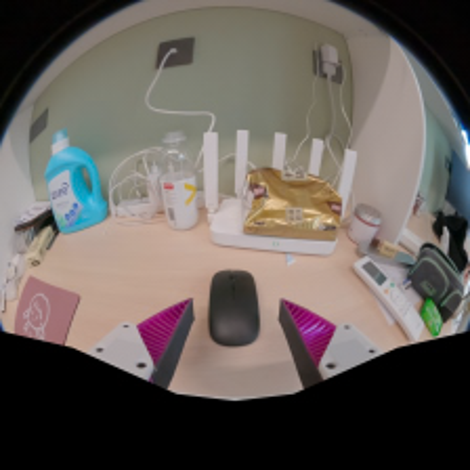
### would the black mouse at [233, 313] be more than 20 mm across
yep

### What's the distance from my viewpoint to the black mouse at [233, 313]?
approximately 0.188 m

